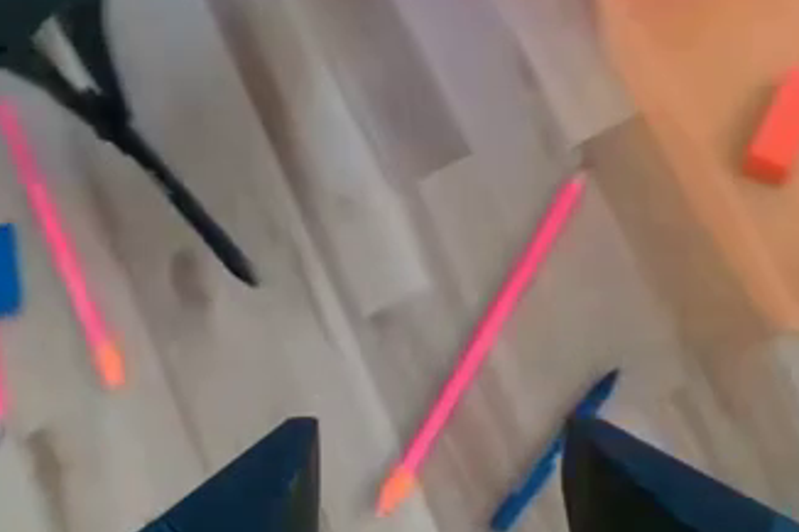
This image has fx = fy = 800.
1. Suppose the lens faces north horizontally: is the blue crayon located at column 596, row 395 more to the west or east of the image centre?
East
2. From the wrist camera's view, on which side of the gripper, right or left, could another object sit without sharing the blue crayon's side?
Left
